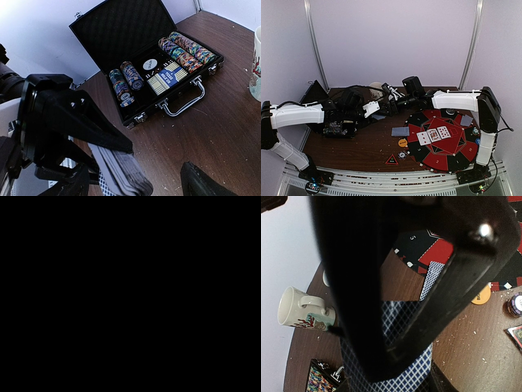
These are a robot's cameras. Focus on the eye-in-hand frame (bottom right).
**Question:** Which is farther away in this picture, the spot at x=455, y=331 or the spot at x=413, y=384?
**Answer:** spot at x=455, y=331

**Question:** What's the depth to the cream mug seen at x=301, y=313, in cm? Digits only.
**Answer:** 24.4

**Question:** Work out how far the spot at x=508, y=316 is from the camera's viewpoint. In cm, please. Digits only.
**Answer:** 18.7

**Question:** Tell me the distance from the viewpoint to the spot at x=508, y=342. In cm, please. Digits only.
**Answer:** 17.5

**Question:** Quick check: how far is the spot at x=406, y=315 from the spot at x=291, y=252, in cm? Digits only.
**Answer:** 50.7

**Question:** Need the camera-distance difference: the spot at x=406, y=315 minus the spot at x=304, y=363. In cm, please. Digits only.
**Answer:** -27.3

